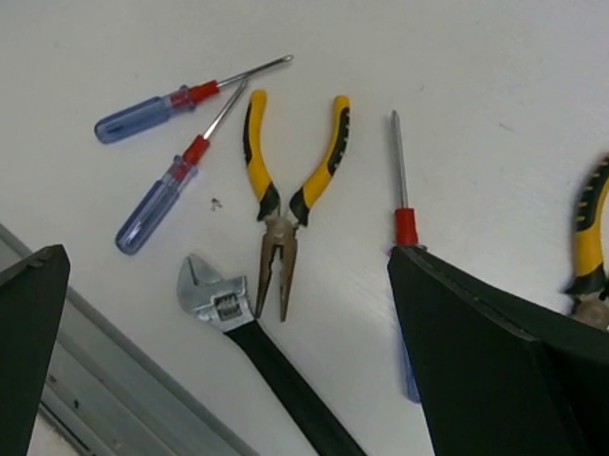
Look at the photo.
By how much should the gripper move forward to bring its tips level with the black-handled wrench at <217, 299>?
Close to 0.101m.
